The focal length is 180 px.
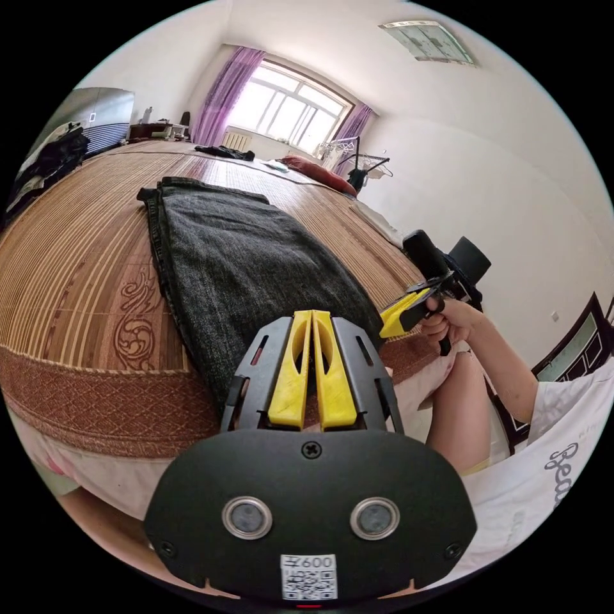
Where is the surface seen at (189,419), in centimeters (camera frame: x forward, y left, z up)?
(13.6, 11.8, -10.5)

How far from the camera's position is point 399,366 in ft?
1.091

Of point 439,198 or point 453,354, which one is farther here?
point 439,198

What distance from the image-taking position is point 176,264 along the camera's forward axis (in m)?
0.183

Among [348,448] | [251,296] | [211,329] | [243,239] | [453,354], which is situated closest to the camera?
[348,448]

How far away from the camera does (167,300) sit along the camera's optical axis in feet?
0.665

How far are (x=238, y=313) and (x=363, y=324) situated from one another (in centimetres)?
18.6

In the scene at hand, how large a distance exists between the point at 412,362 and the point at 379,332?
0.536ft

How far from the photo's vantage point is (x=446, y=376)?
0.516m

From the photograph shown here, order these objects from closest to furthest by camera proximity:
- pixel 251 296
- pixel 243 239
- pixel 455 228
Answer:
pixel 251 296 → pixel 243 239 → pixel 455 228

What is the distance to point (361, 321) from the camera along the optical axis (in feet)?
0.914

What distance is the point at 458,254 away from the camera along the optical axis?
227.1 cm

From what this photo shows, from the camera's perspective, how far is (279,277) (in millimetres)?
262

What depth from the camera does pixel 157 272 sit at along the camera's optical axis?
0.714 ft

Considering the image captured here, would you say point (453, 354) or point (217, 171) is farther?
point (217, 171)

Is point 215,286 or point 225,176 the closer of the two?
point 215,286

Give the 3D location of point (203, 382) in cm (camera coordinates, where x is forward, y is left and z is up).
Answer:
(16.7, 11.4, -7.6)

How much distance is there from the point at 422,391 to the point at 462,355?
37.2 cm

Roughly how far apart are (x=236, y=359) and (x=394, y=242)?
120.1cm

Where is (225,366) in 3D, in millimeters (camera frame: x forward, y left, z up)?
(152, 77, -49)

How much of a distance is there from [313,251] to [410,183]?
4.792 m

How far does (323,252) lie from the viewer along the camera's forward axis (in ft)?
1.161

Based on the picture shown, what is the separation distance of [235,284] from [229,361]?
9.8 centimetres
